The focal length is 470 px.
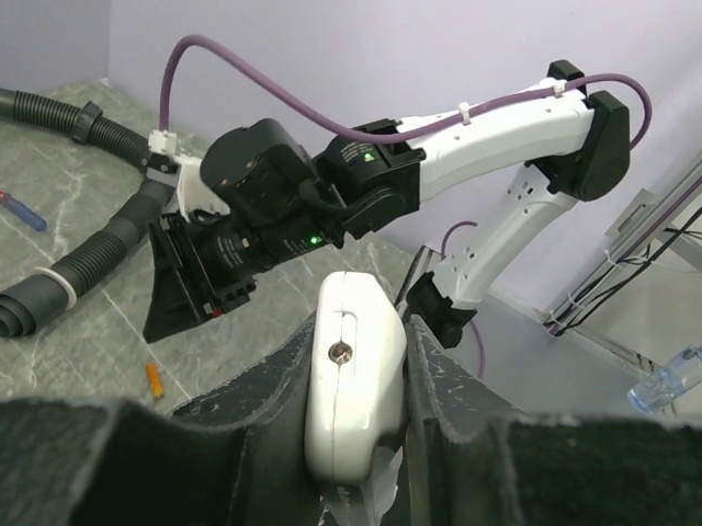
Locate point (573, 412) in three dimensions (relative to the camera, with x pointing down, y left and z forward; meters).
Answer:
(0.249, -0.369, 0.754)

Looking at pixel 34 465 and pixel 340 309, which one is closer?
pixel 34 465

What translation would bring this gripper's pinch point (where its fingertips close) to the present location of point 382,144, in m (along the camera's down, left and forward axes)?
(-0.117, -0.020, 0.243)

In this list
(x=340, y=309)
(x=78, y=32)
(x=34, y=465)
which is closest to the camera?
(x=34, y=465)

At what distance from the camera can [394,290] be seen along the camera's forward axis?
2.685ft

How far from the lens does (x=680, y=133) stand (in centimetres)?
69.2

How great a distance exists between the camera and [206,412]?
0.244ft

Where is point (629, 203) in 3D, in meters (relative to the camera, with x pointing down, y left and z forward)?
(-0.103, -0.478, 0.773)

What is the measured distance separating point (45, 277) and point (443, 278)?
44.9 cm

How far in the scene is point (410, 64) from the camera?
0.765m

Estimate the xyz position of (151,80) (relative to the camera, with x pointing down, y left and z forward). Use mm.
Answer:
(-352, 381, 945)

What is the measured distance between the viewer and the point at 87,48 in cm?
89.7

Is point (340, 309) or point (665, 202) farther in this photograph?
point (665, 202)

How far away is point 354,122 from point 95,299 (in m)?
0.501

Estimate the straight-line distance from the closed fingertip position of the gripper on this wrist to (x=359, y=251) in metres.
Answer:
0.712

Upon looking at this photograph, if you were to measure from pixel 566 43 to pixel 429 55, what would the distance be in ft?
0.682

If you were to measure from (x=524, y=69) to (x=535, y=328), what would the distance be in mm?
469

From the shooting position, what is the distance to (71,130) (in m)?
0.769

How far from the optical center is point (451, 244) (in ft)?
3.018

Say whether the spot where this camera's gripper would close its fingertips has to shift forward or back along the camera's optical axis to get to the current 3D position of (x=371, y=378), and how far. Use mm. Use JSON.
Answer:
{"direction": "back", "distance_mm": 50}

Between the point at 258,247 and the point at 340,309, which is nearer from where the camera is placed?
the point at 340,309

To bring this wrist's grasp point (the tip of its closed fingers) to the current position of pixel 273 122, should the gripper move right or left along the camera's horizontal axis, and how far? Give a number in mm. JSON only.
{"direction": "left", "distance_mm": 63}

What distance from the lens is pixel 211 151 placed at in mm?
364

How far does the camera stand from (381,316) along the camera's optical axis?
0.107 m

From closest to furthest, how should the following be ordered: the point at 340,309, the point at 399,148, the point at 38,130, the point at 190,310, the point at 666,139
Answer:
the point at 340,309
the point at 399,148
the point at 190,310
the point at 666,139
the point at 38,130

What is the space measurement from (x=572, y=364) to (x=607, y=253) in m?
0.215

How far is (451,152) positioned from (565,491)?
38.4cm
